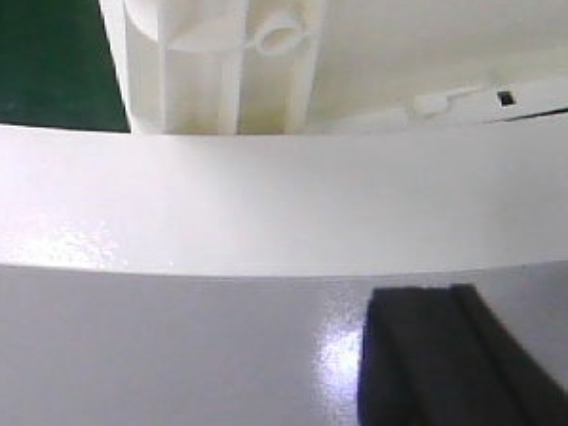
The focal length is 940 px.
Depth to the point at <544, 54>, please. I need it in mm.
Estimated at 401 mm.

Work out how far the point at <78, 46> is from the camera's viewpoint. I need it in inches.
It's 17.0 in away.

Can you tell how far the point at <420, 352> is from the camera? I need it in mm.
99 mm.

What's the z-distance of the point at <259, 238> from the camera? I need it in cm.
Approximately 33.8 cm.

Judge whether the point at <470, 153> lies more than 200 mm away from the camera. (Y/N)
Y

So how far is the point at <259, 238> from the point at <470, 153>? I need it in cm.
About 8.6 cm apart.

